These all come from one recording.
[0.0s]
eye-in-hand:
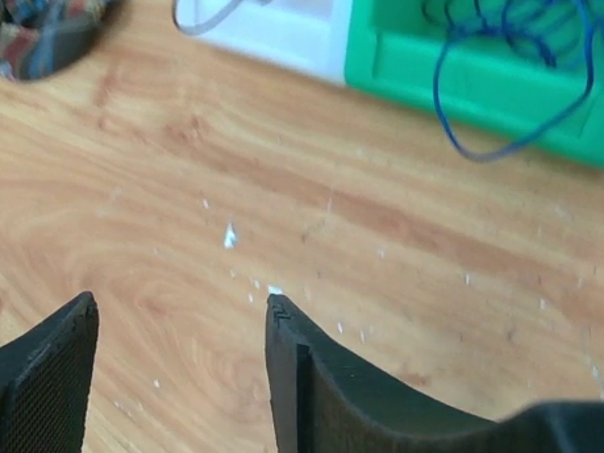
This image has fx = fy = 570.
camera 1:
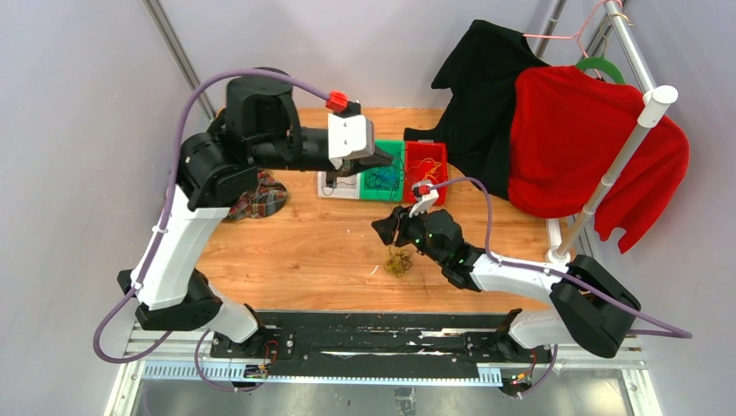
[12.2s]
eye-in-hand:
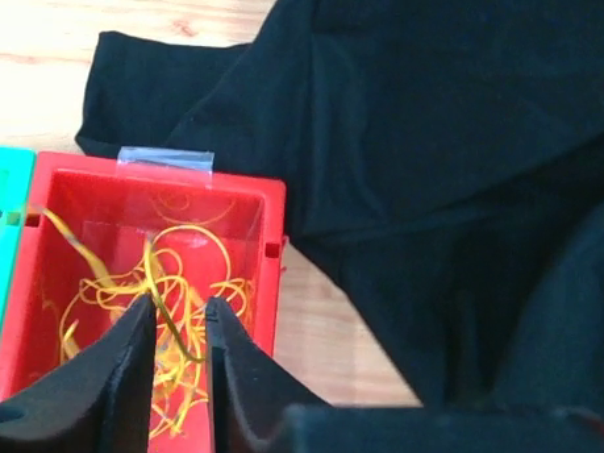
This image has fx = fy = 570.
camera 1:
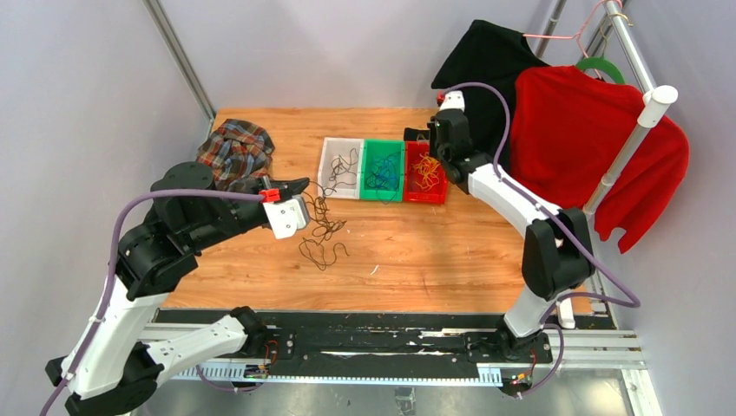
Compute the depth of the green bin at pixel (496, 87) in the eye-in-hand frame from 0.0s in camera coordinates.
9.5in
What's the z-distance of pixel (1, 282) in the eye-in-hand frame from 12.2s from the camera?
9.2in
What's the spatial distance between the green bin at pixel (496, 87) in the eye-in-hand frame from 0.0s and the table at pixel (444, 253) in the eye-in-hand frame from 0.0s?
2.9in
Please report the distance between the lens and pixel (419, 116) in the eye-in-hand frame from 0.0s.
11.7in
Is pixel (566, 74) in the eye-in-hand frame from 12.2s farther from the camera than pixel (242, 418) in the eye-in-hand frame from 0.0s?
No
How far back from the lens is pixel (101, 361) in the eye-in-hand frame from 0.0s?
11.9in
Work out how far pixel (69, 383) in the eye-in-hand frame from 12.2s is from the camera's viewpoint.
3.2in
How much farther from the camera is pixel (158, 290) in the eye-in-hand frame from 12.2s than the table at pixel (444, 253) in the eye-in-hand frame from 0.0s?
1.9in
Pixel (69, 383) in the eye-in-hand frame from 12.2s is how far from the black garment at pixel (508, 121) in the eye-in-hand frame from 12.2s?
8.6in
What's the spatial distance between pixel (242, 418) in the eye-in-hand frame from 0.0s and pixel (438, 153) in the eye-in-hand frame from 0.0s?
6.2in
